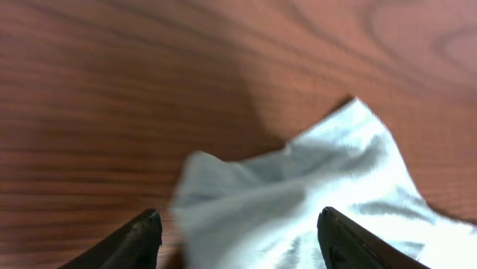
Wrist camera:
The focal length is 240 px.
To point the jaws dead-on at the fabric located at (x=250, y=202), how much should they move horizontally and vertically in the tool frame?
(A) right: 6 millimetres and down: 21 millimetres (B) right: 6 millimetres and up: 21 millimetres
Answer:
(A) right: 6 millimetres and down: 21 millimetres
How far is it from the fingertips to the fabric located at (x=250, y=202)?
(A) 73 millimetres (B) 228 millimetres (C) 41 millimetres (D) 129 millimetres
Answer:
(C) 41 millimetres
